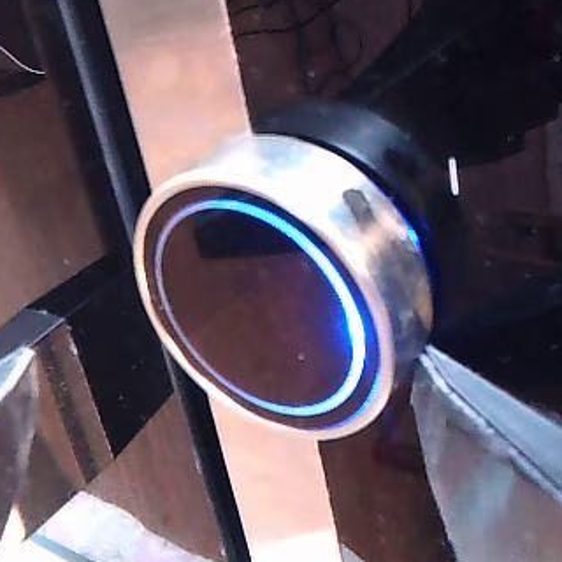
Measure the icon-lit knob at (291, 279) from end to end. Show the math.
Physical size ≈ 4.9 cm
Opposite edges: (144, 206), (422, 345)
Size in the image = √((422 − 144)² + (345 − 206)²) = 311 px
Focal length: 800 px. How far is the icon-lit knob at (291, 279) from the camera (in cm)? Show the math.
Distance from the camera = focal length × physical size / size in the image = 800 × 4.9 / 311 = 12.6 cm
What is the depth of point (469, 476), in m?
0.108
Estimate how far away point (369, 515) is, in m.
0.159
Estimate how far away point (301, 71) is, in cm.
12.1
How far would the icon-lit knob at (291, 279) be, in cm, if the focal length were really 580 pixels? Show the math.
Distance from the camera = focal length × physical size / size in the image = 580 × 4.9 / 311 = 9.1 cm
